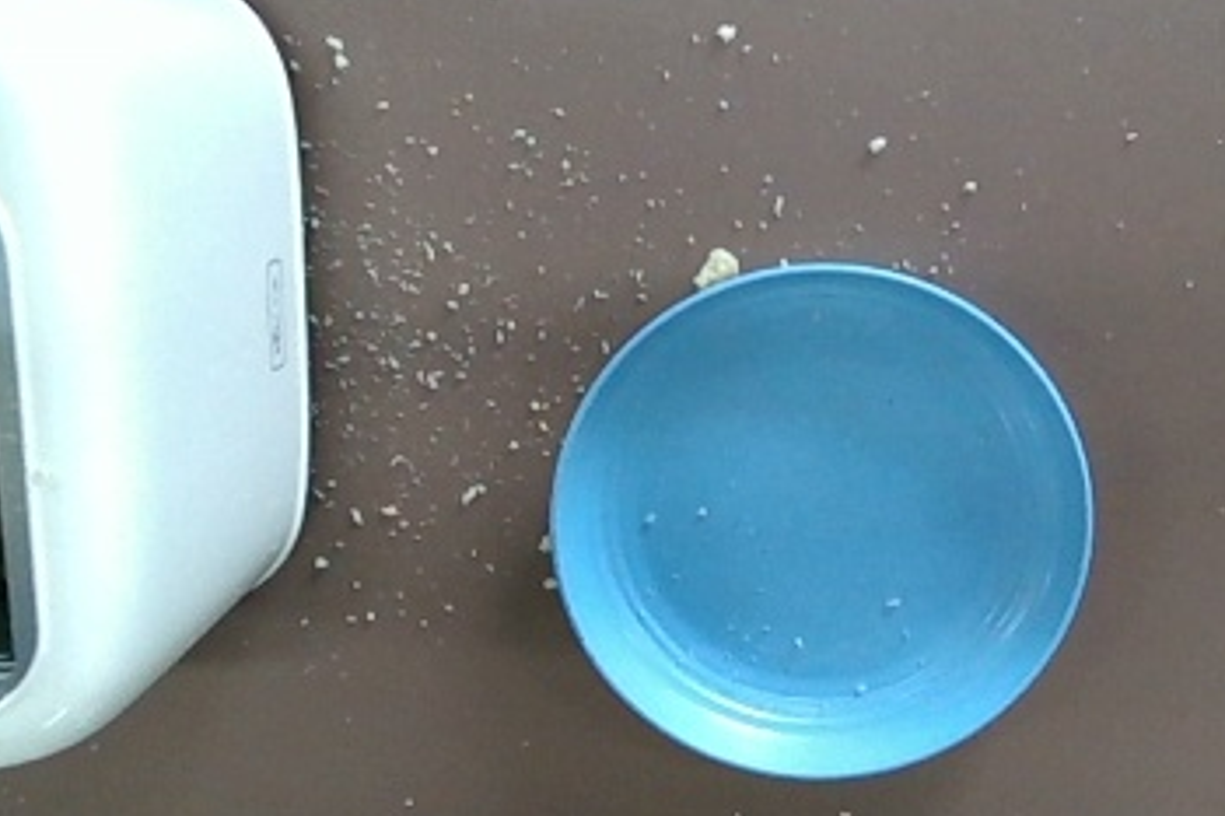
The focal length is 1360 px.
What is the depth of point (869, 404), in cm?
50.1
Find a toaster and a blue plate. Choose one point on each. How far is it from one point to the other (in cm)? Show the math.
Toaster: pixel (26, 145), depth ≈ 32.7 cm
Blue plate: pixel (827, 502), depth ≈ 51.3 cm
Difference across the image ≈ 22.9 cm
Depth difference = 51.3 − 32.7 = 18.6 cm
Total distance = √(difference across the image² + depth difference²) = √(22.9² + 18.6²) = 29.5 cm
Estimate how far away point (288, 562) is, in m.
0.521
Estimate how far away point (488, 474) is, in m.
0.515
